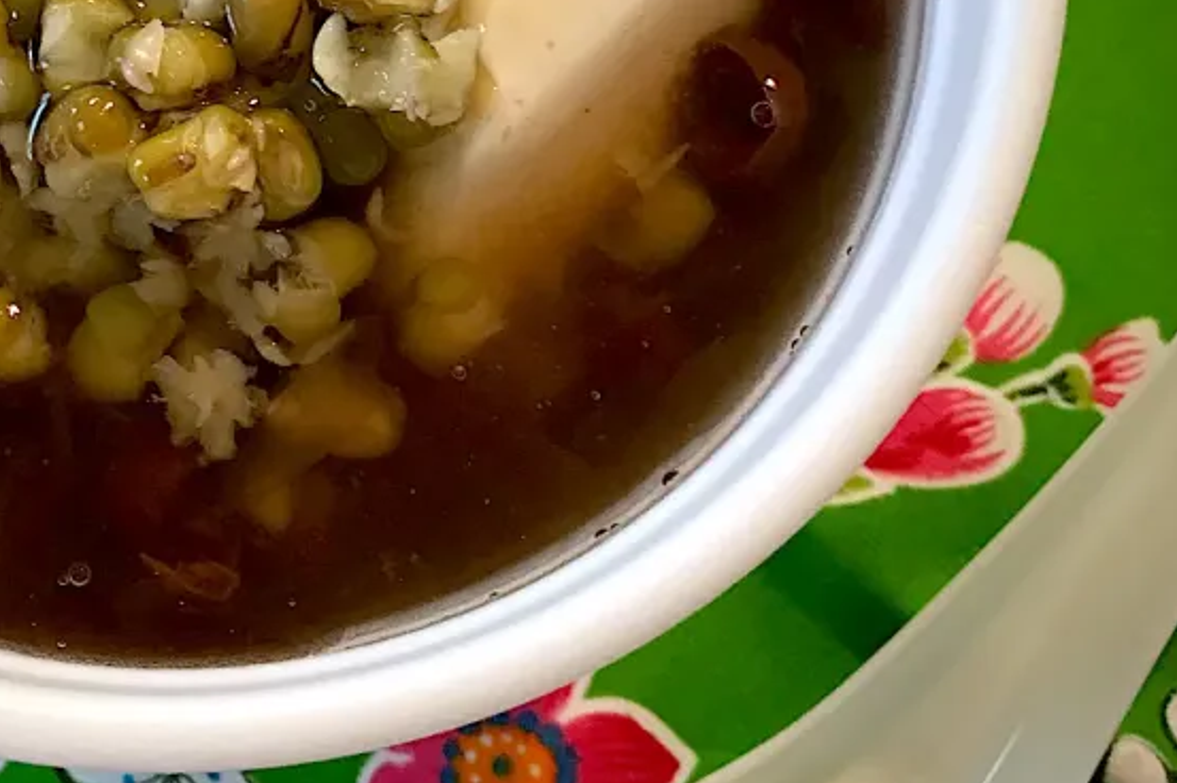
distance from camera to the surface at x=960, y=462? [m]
approx. 0.238 m

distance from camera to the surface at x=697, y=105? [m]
approx. 0.222 m

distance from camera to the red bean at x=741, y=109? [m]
approx. 0.220 m

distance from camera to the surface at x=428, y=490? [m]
approx. 0.216 m

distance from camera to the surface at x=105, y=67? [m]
approx. 0.212 m

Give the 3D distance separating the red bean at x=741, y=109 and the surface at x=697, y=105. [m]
approx. 0.004 m

